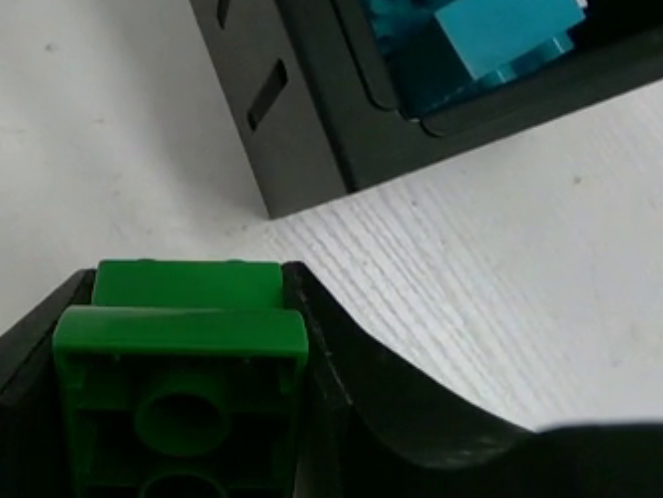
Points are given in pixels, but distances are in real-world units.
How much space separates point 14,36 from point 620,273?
0.798 ft

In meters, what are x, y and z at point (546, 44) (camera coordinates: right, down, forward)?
(0.050, -0.049, 0.191)

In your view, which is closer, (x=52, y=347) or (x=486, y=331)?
(x=52, y=347)

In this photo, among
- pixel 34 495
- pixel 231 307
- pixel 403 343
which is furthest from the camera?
pixel 403 343

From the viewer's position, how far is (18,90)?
270mm

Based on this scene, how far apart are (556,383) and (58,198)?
0.642ft

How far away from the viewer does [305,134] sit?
181 mm

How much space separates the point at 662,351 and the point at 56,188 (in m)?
0.234

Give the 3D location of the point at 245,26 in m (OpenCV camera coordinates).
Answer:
(-0.022, -0.058, 0.200)

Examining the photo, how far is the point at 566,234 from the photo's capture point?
12.28 inches

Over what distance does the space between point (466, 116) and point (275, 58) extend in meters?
0.046

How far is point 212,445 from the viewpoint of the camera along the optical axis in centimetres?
10.6

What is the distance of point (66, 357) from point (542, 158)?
0.245 metres

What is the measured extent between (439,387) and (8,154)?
223 millimetres

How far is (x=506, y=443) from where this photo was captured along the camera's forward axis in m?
0.071

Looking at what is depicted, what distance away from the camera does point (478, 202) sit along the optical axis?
12.01 inches

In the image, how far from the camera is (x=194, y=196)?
28.3 cm

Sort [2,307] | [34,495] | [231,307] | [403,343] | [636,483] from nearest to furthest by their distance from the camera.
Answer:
[636,483] < [34,495] < [231,307] < [2,307] < [403,343]

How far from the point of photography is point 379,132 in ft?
0.536

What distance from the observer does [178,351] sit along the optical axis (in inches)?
3.83

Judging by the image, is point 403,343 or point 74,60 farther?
point 403,343

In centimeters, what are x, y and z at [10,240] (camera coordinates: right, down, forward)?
(-11.4, -0.3, 26.9)
